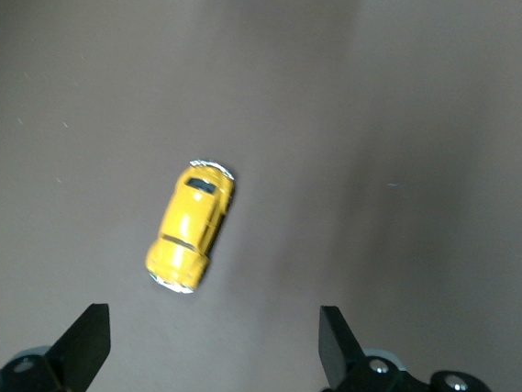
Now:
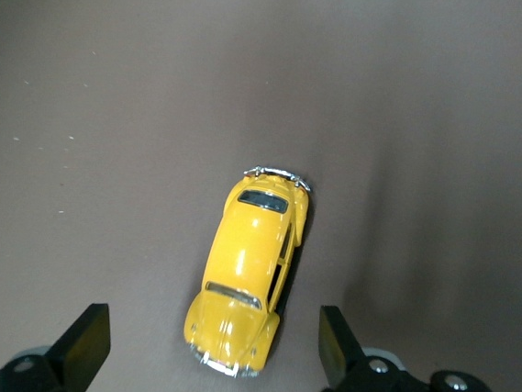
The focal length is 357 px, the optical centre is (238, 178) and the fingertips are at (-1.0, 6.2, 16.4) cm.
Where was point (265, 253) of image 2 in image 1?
[200, 219]
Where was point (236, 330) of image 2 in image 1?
[179, 264]
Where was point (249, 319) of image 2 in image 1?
[188, 258]
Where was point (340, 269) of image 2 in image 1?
[249, 230]
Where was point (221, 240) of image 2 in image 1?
[172, 209]
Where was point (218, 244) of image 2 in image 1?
[170, 211]
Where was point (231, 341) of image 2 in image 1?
[176, 270]
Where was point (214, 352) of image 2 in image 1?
[164, 277]
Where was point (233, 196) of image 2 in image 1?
[182, 180]
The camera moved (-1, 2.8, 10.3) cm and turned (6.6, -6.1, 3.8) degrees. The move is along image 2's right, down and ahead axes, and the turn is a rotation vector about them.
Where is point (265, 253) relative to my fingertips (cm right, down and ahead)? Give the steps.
Match in image 1: (200, 219)
Lens distortion: small
With the camera's turn undone = (200, 219) rotated by (-6.6, 6.1, -3.8) degrees = (242, 262)
Disparity in x = 242 - 265 = -23 px
Pixels from centre = 242 - 238 = 4 px
Depth = (focal length × move right - pixels from centre × move ahead) / disparity = (357 × (-1) - 4 × 10.3) / (-23) = (-357 - 41.2) / (-23) = -398.2 / (-23) = 17.3 cm
Right of the camera = (x - centre x) × depth / focal length = (265 - 238) × 17.3 / 357 = 1.3 cm
Down from the camera = (y - centre y) × depth / focal length = (253 - 178) × 17.3 / 357 = 3.6 cm
Offset = (right, down, depth) - fingertips = (1.3, 3.6, 17.3) - (-1.0, 6.2, 16.4) = (2.3, -2.6, 0.9) cm
Is that point where the fingertips would close? no
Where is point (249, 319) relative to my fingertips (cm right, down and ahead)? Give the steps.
Match in image 1: (188, 258)
Lens distortion: small
With the camera's turn undone = (188, 258) rotated by (-6.6, 6.1, -3.8) degrees = (232, 304)
Disparity in x = 232 - 249 = -17 px
Pixels from centre = 232 - 238 = -6 px
Depth = (focal length × move right - pixels from centre × move ahead) / disparity = (357 × (-1) - (-6) × 10.3) / (-17) = (-357 - (-61.8)) / (-17) = -295.2 / (-17) = 17.4 cm
Right of the camera = (x - centre x) × depth / focal length = (249 - 238) × 17.4 / 357 = 0.5 cm
Down from the camera = (y - centre y) × depth / focal length = (319 - 178) × 17.4 / 357 = 6.9 cm
Offset = (right, down, depth) - fingertips = (0.5, 6.9, 17.4) - (-1.0, 6.2, 16.4) = (1.5, 0.7, 1.0) cm
Is that point where the fingertips would close? maybe
